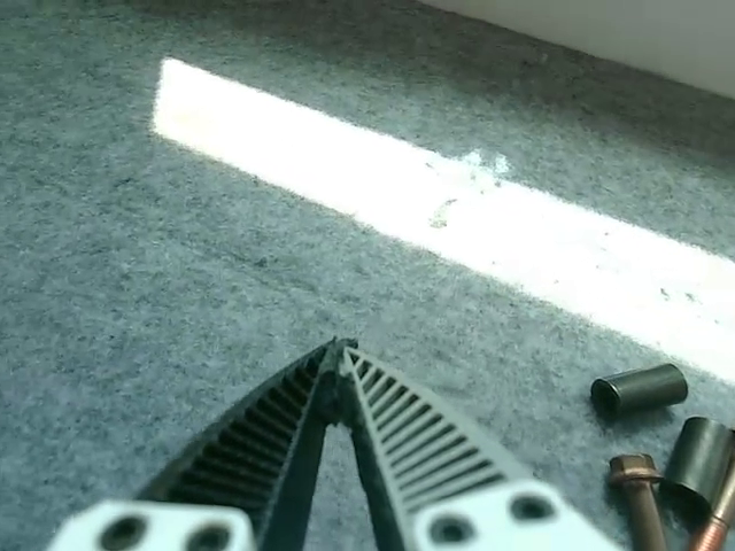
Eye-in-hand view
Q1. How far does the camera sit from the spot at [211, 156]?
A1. 28.8 cm.

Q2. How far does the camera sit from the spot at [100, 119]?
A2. 29.7 cm.

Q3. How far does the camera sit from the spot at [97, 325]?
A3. 22.0 cm.

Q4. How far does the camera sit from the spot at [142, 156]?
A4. 28.3 cm.

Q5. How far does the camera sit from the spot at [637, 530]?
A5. 18.8 cm.

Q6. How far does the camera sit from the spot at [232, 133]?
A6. 30.2 cm.

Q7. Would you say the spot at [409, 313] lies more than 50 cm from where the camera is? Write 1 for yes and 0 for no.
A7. 0

